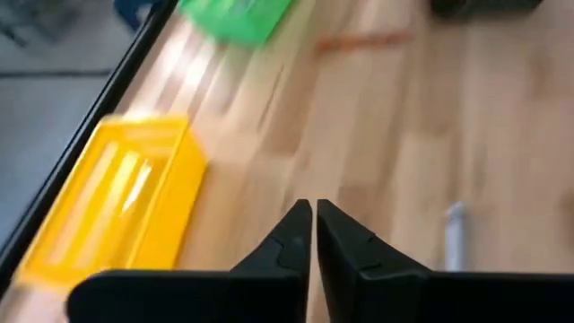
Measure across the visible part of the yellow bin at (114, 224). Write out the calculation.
Physical span ≈ 11.9 cm
Edges: (66, 180), (180, 241)
Span in pixels = sqrt((180 - 66)^2 + (241 - 180)^2) = 129 px
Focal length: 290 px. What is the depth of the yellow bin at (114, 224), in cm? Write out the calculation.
Depth = focal length * physical span / span in pixels = 290 * 11.9 / 129 = 26.8 cm
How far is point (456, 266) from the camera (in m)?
0.182
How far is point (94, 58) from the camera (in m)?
2.355
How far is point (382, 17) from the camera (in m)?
0.309
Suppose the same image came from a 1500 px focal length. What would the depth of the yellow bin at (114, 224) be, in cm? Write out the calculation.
Depth = focal length * physical span / span in pixels = 1500 * 11.9 / 129 = 138.4 cm
